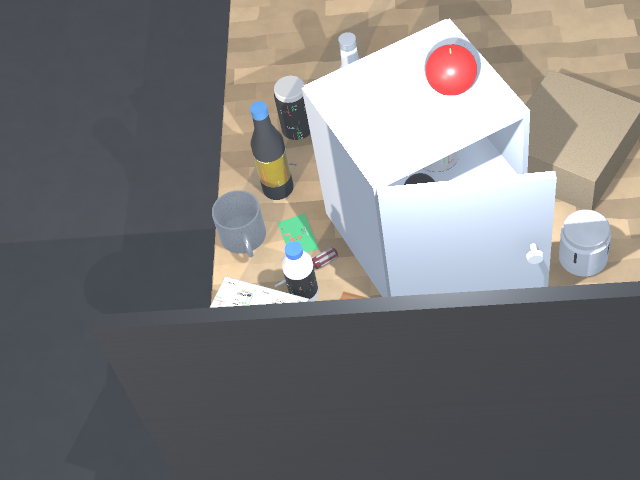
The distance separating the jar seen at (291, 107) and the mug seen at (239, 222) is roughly 0.24 m.
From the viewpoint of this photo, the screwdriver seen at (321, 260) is 2.07 m away.
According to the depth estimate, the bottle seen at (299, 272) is 1.97 m from the camera.
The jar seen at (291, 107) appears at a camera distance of 2.18 m.
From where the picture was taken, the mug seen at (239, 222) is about 2.16 m away.
